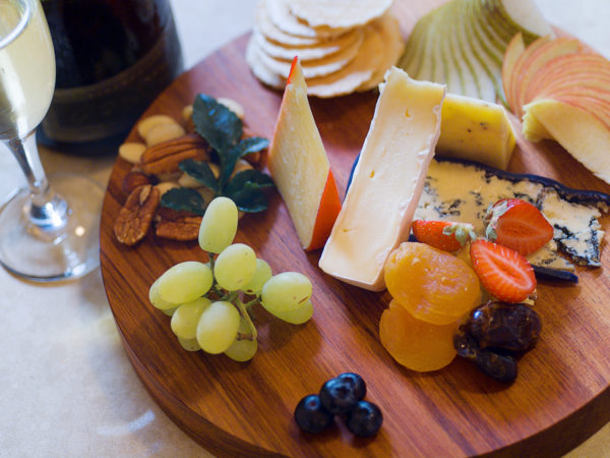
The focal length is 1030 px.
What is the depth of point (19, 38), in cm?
46.4
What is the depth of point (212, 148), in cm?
56.4
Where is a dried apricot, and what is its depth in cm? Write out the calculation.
Position in the image: (431, 283)
Edge pixels: (386, 261), (476, 305)
Apparent span = sqrt((476 - 386)^2 + (305 - 261)^2) = 100 px
Actual span: about 4.6 cm
Depth = focal length * actual span / apparent span = 1030 * 4.6 / 100 = 47.4 cm
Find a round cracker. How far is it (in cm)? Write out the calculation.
Position in the image: (309, 51)
Edge pixels: (261, 50), (361, 43)
Apparent span = sqrt((361 - 261)^2 + (50 - 43)^2) = 100 px
Actual span: about 5.7 cm
Depth = focal length * actual span / apparent span = 1030 * 5.7 / 100 = 58.7 cm
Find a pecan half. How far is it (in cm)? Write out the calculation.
Position in the image: (174, 154)
Edge pixels: (141, 165), (206, 144)
Apparent span = sqrt((206 - 141)^2 + (165 - 144)^2) = 68 px
Actual span: about 3.7 cm
Depth = focal length * actual span / apparent span = 1030 * 3.7 / 68 = 56.0 cm
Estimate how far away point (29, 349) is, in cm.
54.3
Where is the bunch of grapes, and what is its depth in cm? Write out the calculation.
Position in the image: (226, 291)
Edge pixels: (159, 277), (311, 309)
Apparent span = sqrt((311 - 159)^2 + (309 - 277)^2) = 155 px
Actual span: about 7.2 cm
Depth = focal length * actual span / apparent span = 1030 * 7.2 / 155 = 47.8 cm
